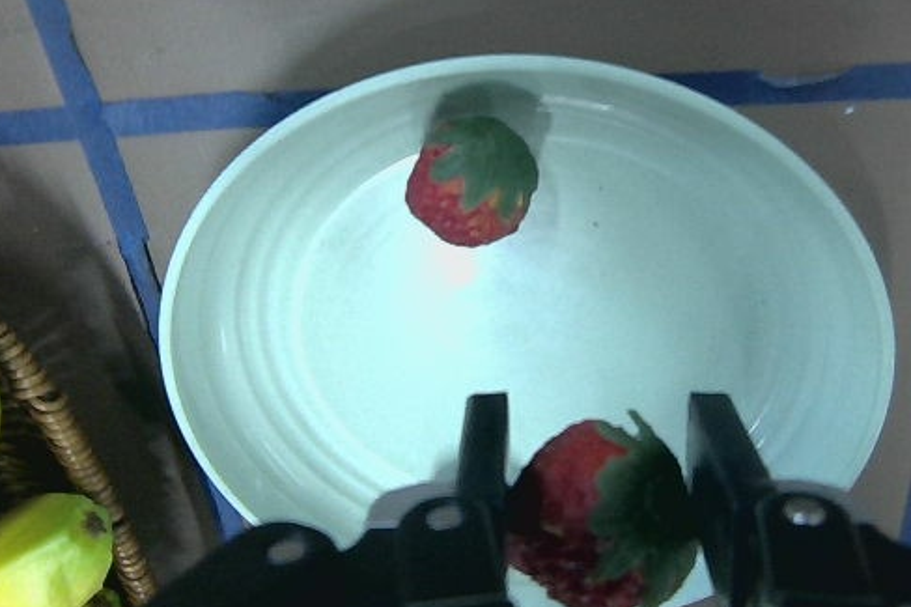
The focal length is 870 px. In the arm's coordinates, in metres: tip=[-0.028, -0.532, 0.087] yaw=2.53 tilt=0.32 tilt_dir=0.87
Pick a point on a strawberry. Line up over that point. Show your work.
Strawberry: pixel (602, 525)
Where the gripper would land: (602, 440)
Error right in the image ~ -0.001 m
Error up in the image ~ 0.004 m
Image right, in the arm's axes = (cos(yaw), sin(yaw)) = (cos(2.53), sin(2.53)) = (-0.819, 0.574)
Image up, in the arm's axes = (-sin(yaw), cos(yaw)) = (-0.574, -0.819)
Move = error right * image right + error up * image up = -0.001 * (-0.819, 0.574) + 0.004 * (-0.574, -0.819) = (-0.001, -0.004) m
Goal = tip + move = (-0.028, -0.532) + (-0.001, -0.004) = (-0.029, -0.536) m
Distance to move = sqrt((-0.001)**2 + (-0.004)**2) = 0.004 m
Lined up before the move (within 0.02 m)? 0.004 < 0.02, so yes
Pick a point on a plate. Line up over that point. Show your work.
Plate: pixel (680, 260)
Where the gripper would land: (602, 440)
Error right in the image ~ 0.022 m
Error up in the image ~ -0.013 m, ignoring height (the point only appears above the landing spot because of the viewpoint)
Image right, in the arm's axes = (cos(yaw), sin(yaw)) = (cos(2.53), sin(2.53)) = (-0.819, 0.574)
Image up, in the arm's axes = (-sin(yaw), cos(yaw)) = (-0.574, -0.819)
Move = error right * image right + error up * image up = 0.022 * (-0.819, 0.574) + (-0.013) * (-0.574, -0.819) = (-0.011, 0.023) m
Goal = tip + move = (-0.028, -0.532) + (-0.011, 0.023) = (-0.039, -0.509) m
Distance to move = sqrt((-0.011)**2 + 0.023**2) = 0.025 m
Lined up before the move (within 0.02 m)? 0.025 >= 0.02, so no
